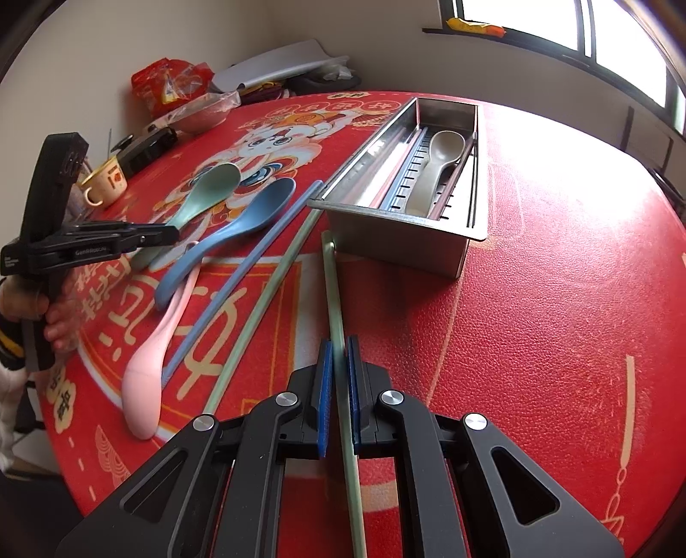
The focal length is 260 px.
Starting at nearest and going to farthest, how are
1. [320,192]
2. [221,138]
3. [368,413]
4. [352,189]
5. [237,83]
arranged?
1. [368,413]
2. [320,192]
3. [352,189]
4. [221,138]
5. [237,83]

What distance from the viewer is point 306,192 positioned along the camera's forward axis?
21.5 centimetres

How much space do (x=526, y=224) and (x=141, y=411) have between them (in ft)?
0.95

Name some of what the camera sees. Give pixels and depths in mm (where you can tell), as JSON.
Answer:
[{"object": "steel tray", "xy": [399, 223], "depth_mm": 130}, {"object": "green chopstick", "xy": [339, 344]}, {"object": "blue chopstick", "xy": [256, 256], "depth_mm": 179}, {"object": "beige spoon", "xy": [437, 168], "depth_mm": 191}]

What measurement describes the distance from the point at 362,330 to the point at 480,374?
0.07 meters

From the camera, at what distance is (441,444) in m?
0.06

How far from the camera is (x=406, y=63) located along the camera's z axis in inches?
33.93

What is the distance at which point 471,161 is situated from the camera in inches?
8.95

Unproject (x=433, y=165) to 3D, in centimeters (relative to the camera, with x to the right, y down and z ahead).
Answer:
(7.9, -10.0, 19.5)

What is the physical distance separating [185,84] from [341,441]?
3.306 feet

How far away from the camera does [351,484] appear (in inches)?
3.48

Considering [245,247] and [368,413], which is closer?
[368,413]

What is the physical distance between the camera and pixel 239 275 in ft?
0.56

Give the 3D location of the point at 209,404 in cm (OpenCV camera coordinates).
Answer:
(-6.9, 6.3, 11.9)

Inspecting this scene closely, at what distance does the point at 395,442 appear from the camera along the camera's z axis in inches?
2.48

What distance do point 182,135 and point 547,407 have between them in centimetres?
90.4

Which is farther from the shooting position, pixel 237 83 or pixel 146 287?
pixel 237 83

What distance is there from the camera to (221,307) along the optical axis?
0.16 m
